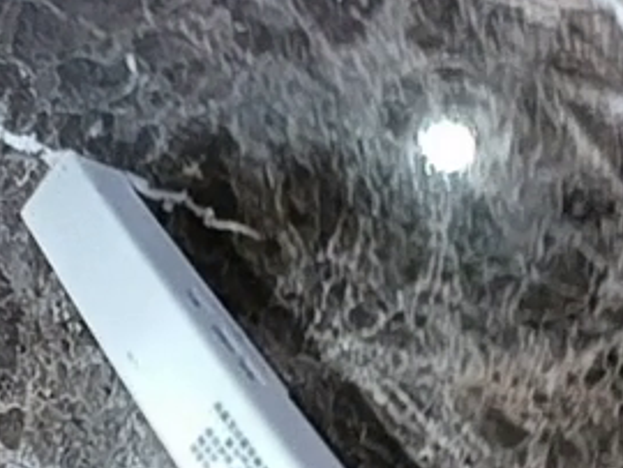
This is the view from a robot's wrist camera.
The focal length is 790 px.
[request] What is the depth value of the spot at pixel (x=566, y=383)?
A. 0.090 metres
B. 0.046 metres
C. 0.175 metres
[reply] C
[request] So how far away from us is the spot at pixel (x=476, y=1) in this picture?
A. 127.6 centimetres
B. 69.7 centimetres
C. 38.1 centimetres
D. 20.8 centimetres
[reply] D
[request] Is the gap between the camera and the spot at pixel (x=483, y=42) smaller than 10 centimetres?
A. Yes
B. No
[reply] B
